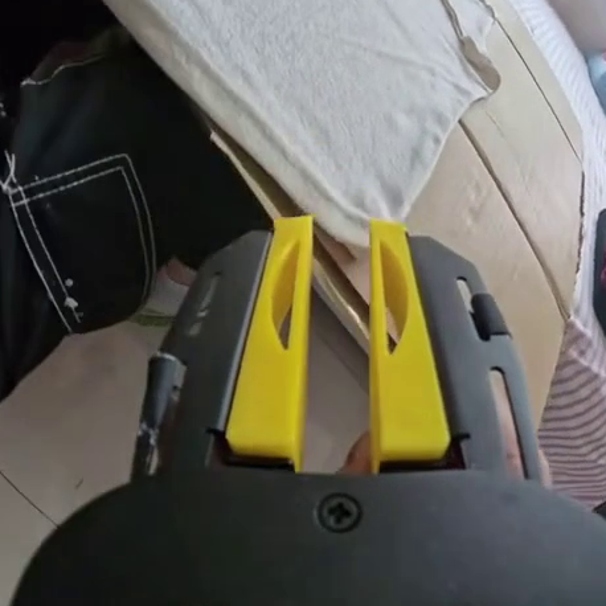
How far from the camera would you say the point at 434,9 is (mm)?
It's roughly 531 mm from the lens.

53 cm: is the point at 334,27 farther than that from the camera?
no

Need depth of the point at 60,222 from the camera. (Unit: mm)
About 259 mm from the camera.

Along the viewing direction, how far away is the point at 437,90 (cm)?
The point at 437,90 sits about 46.2 cm away.

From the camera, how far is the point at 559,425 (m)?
It's 0.889 m away.

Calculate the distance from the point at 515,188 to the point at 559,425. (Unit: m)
Somewhere around 0.734 m.

